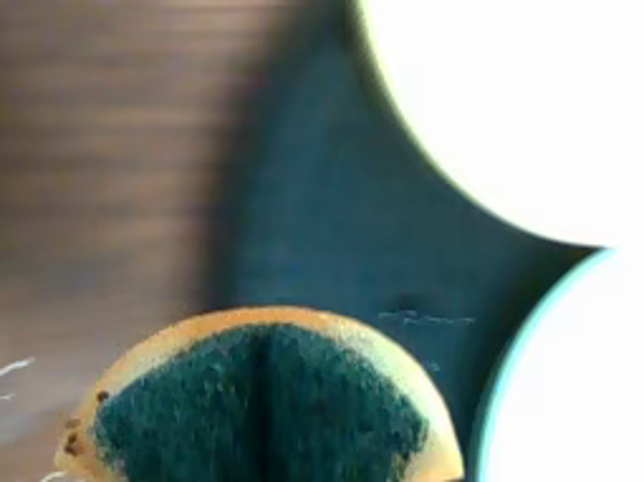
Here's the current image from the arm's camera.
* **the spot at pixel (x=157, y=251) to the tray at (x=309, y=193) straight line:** 5cm
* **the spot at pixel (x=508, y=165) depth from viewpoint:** 29cm
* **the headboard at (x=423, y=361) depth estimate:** no headboard visible
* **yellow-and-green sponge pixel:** (x=258, y=435)
